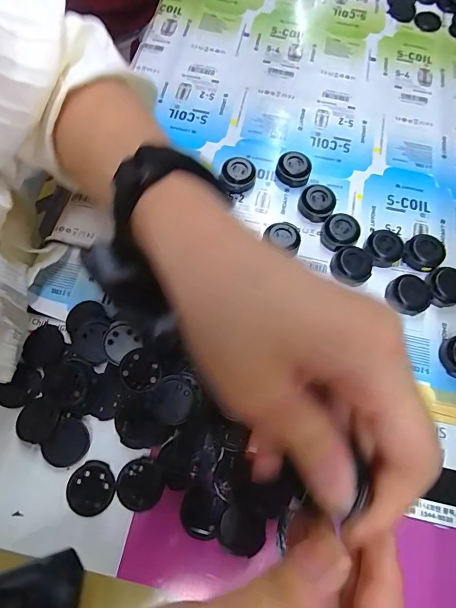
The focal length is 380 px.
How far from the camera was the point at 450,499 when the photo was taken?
24.2cm

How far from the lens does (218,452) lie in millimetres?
247

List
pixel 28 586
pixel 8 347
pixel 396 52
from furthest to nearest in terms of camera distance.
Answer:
pixel 396 52, pixel 8 347, pixel 28 586

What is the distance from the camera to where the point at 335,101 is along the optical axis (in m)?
0.373

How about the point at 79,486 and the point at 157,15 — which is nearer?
the point at 79,486

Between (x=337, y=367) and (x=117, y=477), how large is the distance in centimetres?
19.0

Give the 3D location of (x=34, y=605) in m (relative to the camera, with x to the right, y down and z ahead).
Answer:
(-0.081, 0.127, 0.160)

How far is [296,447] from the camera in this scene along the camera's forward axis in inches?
4.77

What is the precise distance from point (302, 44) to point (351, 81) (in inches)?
2.82

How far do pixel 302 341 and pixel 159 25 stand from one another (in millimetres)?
436

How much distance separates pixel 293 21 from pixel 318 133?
0.162m

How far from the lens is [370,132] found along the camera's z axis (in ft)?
1.180

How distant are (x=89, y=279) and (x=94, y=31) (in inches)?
6.23

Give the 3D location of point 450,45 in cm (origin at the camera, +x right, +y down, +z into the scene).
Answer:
(24.4, -28.3, 41.6)

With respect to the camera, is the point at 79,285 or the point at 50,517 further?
the point at 79,285

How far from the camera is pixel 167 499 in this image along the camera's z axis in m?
0.237

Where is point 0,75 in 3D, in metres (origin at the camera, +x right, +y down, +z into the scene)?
(-0.111, -0.112, 0.185)

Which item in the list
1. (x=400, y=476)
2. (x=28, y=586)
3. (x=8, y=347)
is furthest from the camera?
(x=8, y=347)

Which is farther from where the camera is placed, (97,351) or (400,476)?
(97,351)

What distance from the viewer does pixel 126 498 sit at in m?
0.235

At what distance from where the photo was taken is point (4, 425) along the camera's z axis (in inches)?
9.92

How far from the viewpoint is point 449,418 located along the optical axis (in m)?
0.261

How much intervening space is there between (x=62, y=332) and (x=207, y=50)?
32.4cm
